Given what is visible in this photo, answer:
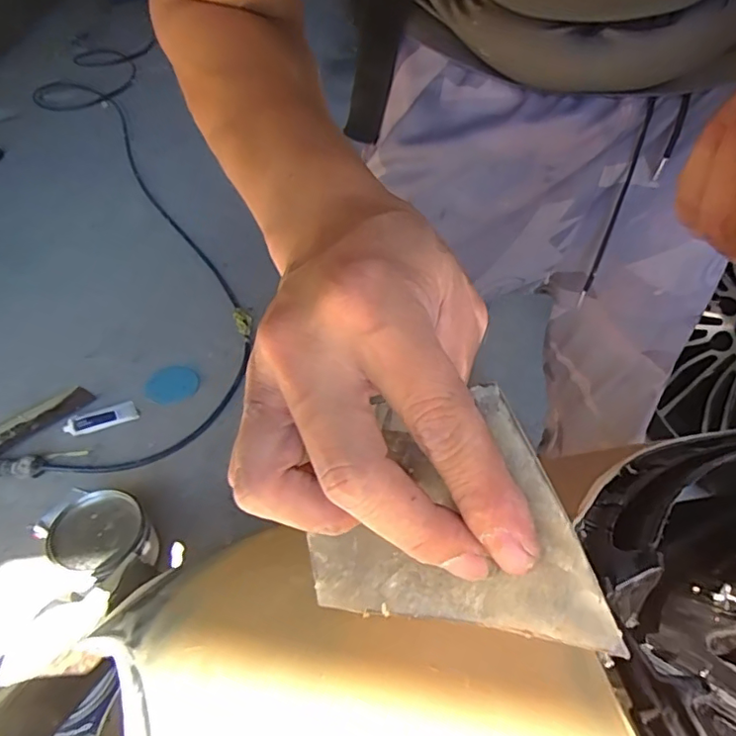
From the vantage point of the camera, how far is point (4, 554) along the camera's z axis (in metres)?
0.920

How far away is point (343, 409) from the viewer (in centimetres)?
15.5

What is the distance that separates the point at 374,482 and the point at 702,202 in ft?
0.552

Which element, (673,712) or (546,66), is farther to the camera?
(546,66)

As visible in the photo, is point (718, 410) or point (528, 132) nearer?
point (528, 132)

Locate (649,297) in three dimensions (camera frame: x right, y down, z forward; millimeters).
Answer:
(255, -64, 499)

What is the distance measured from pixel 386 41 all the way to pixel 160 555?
85.2 cm

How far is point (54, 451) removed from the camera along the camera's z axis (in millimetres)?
1059

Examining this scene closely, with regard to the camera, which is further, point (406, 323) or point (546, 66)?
point (546, 66)

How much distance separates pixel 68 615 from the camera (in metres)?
0.722

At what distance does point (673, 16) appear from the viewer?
1.148 feet

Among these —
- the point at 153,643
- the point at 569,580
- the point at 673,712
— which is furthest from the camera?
the point at 153,643

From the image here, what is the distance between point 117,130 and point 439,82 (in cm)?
223.8

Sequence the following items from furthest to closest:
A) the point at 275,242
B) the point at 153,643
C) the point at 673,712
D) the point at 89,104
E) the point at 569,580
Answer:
the point at 89,104
the point at 153,643
the point at 275,242
the point at 569,580
the point at 673,712

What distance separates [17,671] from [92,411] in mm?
568

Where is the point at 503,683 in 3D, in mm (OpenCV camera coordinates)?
(37, 86, 150)

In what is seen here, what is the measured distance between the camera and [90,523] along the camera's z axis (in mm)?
888

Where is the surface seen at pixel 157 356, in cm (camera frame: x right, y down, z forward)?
(-49.3, -2.7, 129.2)

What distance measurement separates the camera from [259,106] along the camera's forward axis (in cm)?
27.2

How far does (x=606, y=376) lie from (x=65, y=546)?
816 mm

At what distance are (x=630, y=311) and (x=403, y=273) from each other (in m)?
0.423

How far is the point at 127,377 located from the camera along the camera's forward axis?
1231mm

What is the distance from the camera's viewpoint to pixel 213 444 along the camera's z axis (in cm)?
110.9
